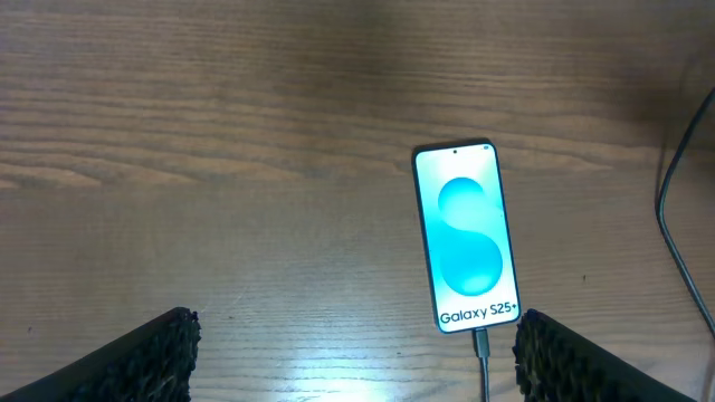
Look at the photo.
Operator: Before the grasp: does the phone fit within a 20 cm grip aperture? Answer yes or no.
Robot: yes
